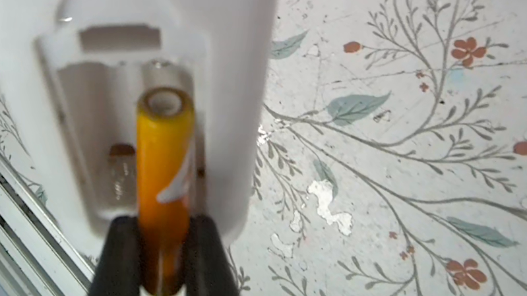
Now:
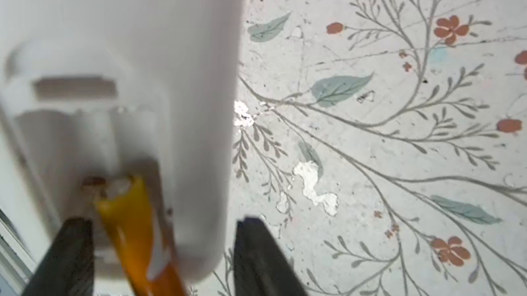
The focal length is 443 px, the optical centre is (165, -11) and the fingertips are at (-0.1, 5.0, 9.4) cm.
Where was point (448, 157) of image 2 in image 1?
[464, 178]
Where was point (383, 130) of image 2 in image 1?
[399, 150]
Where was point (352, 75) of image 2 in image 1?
[369, 94]
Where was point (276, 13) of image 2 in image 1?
[293, 31]
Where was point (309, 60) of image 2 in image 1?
[326, 79]
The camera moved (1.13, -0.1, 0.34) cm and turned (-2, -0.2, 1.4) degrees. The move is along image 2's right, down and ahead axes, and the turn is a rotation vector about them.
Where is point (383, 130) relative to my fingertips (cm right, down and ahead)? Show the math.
Same point in image 1: (399, 150)
Lens distortion: small
Without the rotation = (399, 150) rotated by (2, 0.2, -1.4) degrees = (402, 127)
Shift in x = 402 - 383 = 19 px
Pixels from centre = 402 - 165 = 237 px
Depth = (focal length * move right - pixels from centre * move ahead) / shift = (443 * 1.13 - 237 * 0.34) / 19 = (500.59 - 80.58) / 19 = 420.01 / 19 = 22.1 cm
Right of the camera ~ 10.9 cm
Down from the camera ~ 6.6 cm
From the fingertips = (right, down, depth) - fingertips = (10.9, 6.6, 22.1) - (-0.1, 5.0, 9.4) = (11.0, 1.6, 12.7) cm
Between the fingers? no
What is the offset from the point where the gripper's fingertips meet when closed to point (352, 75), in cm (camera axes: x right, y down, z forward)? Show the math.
Same point in image 1: (369, 94)
Lens distortion: small
Without the rotation = (369, 94) rotated by (2, 0.2, -1.4) degrees = (372, 73)
Shift in x = 372 - 352 = 20 px
Pixels from centre = 372 - 165 = 207 px
Depth = (focal length * move right - pixels from centre * move ahead) / shift = (443 * 1.13 - 207 * 0.34) / 20 = (500.59 - 70.38) / 20 = 430.21 / 20 = 21.5 cm
Right of the camera ~ 9.1 cm
Down from the camera ~ 3.9 cm
From the fingertips = (right, down, depth) - fingertips = (9.1, 3.9, 21.5) - (-0.1, 5.0, 9.4) = (9.2, -1.1, 12.1) cm
Between the fingers? no
